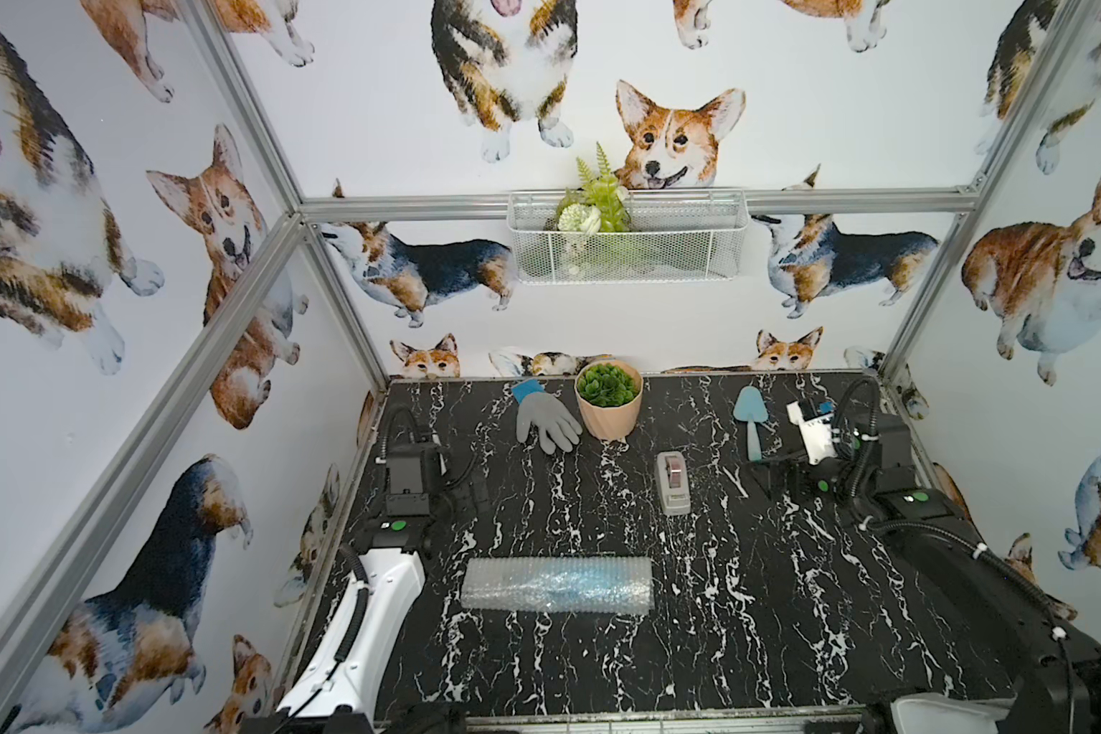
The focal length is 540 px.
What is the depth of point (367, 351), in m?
1.18
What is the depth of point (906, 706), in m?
0.64
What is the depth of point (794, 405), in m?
0.75
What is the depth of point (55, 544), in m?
0.52
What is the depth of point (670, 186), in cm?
95.0
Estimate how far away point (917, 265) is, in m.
1.08
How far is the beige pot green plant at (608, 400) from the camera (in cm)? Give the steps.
Endpoints: (577, 400), (640, 400)
Physical span ≈ 12.4 cm
Span in pixels = 640 − 577 = 63 px
Distance = focal length × physical span / span in pixels = 540 × 12.4 / 63 = 106.3 cm
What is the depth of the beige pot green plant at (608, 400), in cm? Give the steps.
Endpoints: (608, 360), (608, 440)
Physical span ≈ 16.5 cm
Span in pixels = 440 − 360 = 80 px
Distance = focal length × physical span / span in pixels = 540 × 16.5 / 80 = 111.4 cm
